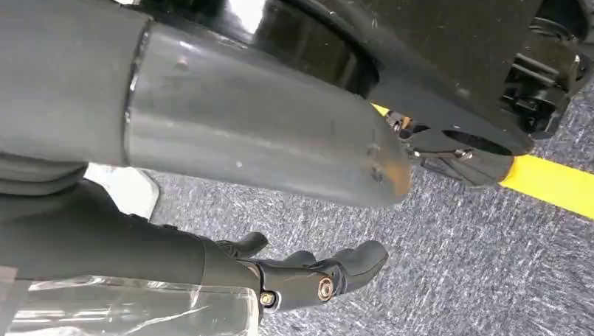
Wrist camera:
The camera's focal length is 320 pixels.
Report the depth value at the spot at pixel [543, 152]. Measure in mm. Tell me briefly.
It's roughly 502 mm from the lens.
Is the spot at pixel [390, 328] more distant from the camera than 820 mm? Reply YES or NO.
NO
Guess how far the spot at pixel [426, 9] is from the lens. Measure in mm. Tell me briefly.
120 mm.
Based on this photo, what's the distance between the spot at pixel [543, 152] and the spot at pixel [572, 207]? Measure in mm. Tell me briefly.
It comes to 92 mm.
